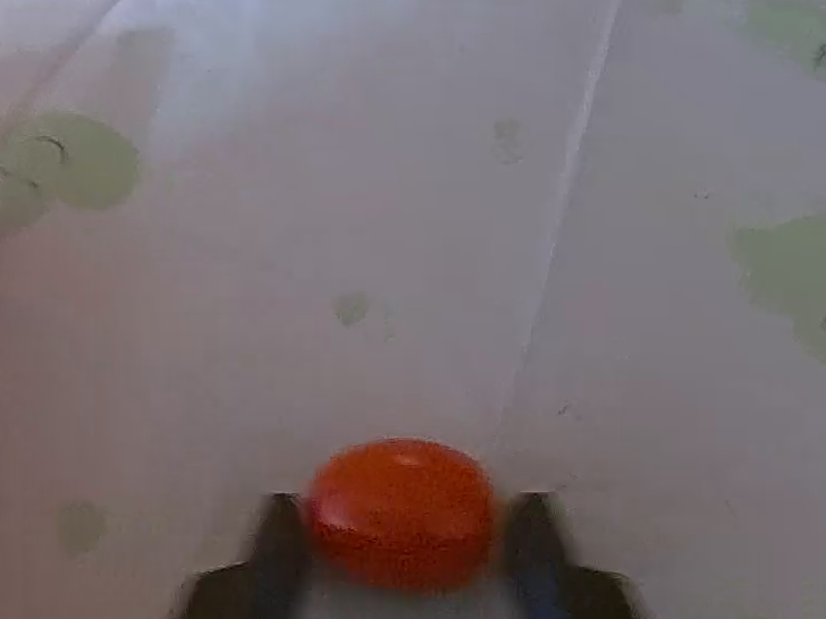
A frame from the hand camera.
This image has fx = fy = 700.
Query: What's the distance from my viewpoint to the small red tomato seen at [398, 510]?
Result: 10.7 centimetres
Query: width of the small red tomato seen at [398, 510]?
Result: 3.1 centimetres
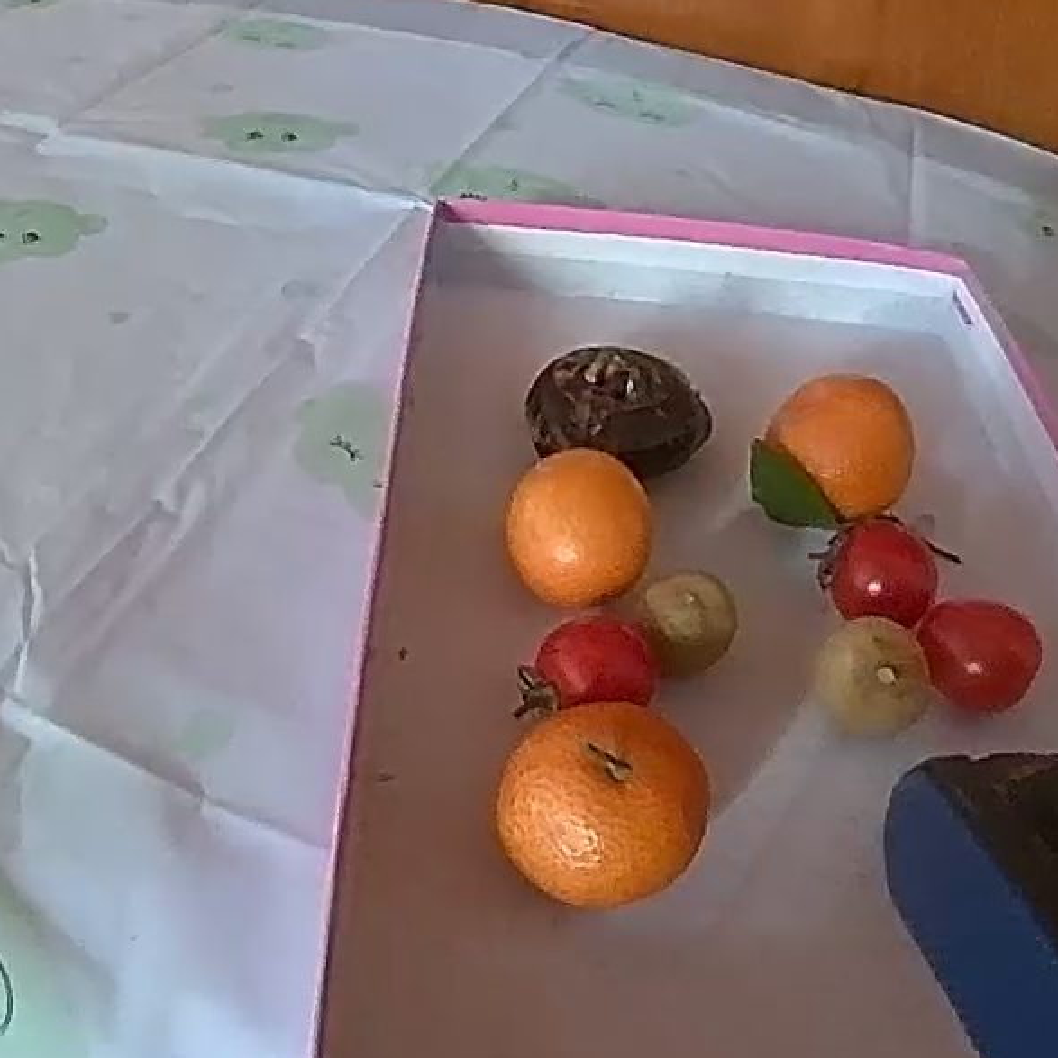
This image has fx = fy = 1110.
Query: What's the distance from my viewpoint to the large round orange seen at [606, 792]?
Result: 18.8 centimetres
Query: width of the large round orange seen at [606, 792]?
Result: 3.9 centimetres
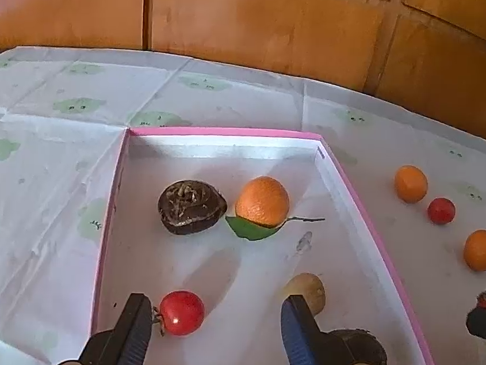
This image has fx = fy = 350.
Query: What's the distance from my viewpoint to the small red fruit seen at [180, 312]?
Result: 19.1 centimetres
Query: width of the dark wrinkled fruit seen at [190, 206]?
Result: 4.7 centimetres
